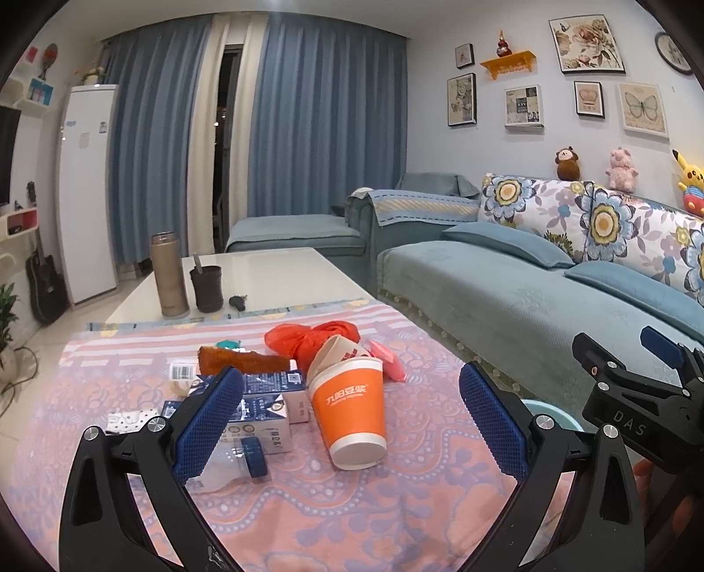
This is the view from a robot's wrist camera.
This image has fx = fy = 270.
How far from the camera would you say the brown wrapper near 242,359 is in centimetres? Leave out the unit.
27.6

Estimate the extra distance from the camera to the dark cup near 206,288 compared with the pink patterned cloth near 307,505. Report lengths in centimetres. Leave out the unit.
35.2

please estimate depth for point 434,157
Report lengths in centimetres. Leave out the unit.
207.9

Work out how far the orange paper cup near 352,414 is from the camera's viewpoint. Report lengths in centimetres. Leave out the unit.
23.8

Need to know if the thermos near 169,274 is further from the camera than the red plastic bag near 312,339. Answer yes or no.
yes

Let me know the depth of the blue cap near 254,457. Report lengths in centimetres. Leave out the unit.
18.8

camera distance: point 253,181 less than point 274,330? Answer yes or no.
no

